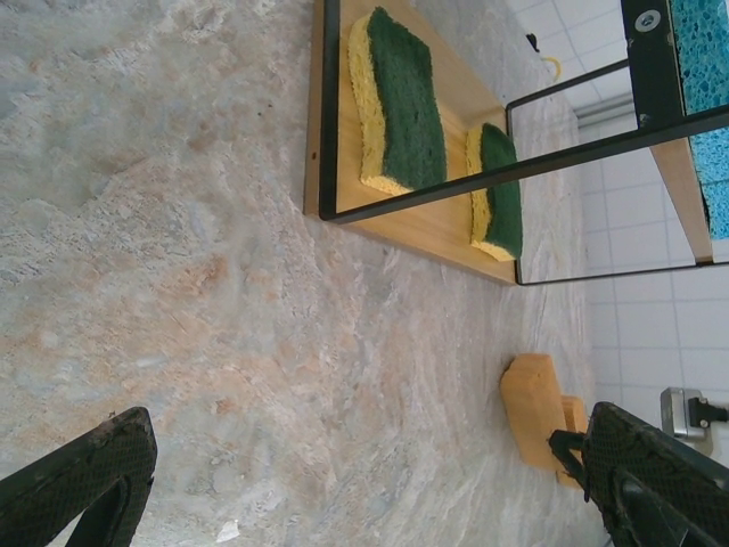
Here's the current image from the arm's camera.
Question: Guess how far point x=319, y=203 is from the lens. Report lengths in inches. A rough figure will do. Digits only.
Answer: 10

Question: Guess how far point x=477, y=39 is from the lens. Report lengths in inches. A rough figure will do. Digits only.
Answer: 19

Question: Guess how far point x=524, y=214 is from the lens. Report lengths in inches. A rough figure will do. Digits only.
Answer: 21

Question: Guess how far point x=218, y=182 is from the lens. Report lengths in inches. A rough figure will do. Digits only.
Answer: 8

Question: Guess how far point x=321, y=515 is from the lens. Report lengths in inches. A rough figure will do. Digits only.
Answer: 10

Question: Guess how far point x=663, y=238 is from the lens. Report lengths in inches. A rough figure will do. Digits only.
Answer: 30

